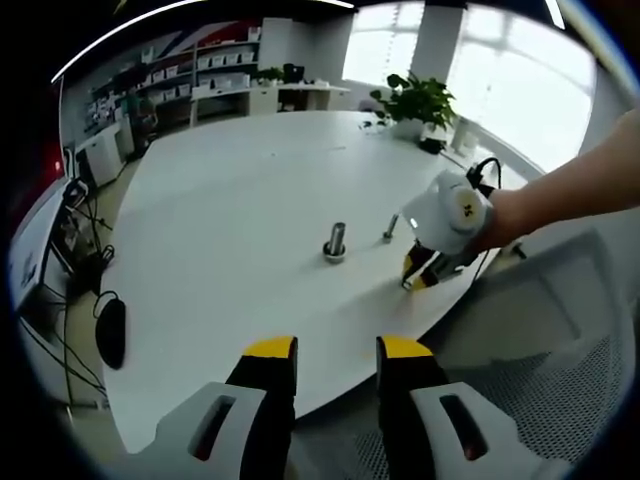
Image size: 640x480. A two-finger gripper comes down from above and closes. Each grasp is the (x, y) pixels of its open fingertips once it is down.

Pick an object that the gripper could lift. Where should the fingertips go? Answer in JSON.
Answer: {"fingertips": [[324, 240], [347, 240]]}

